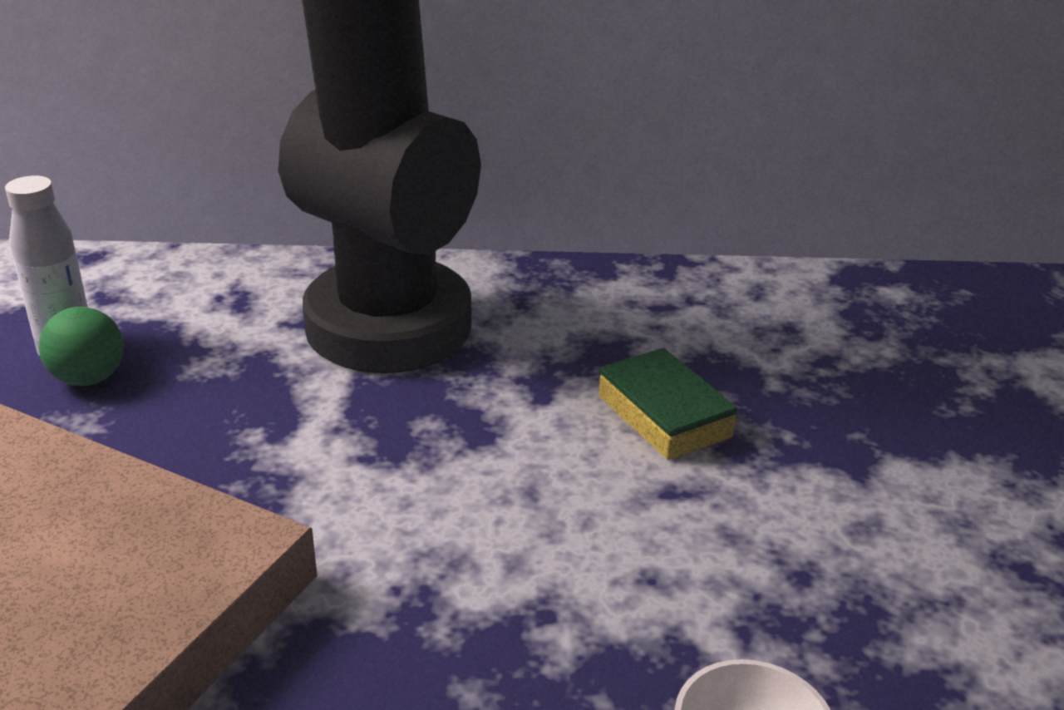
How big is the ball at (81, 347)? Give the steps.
Actual size ≈ 5.5 cm
Opposite edges: (81, 307), (81, 385)
Size in the image = 385 - 307 = 78 px
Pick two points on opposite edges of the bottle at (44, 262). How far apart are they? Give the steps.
Actual size ≈ 4.1 cm
Opposite edges: (16, 269), (75, 255)
Size in the image = sqrt((75 - 16)^2 + (269 - 255)^2) = 61 px
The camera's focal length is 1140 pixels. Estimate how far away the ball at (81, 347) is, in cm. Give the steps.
Depth = focal length * actual size / size in the image = 1140 * 5.5 / 78 = 80.4 cm
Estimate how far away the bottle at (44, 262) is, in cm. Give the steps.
Depth = focal length * actual size / size in the image = 1140 * 4.1 / 61 = 76.6 cm
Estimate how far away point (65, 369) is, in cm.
79.4
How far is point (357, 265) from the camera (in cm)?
82.9
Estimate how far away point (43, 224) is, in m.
0.799
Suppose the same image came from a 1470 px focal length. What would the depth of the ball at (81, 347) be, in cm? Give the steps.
Depth = focal length * actual size / size in the image = 1470 * 5.5 / 78 = 103.7 cm
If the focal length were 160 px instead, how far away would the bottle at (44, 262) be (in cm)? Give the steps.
Depth = focal length * actual size / size in the image = 160 * 4.1 / 61 = 10.8 cm
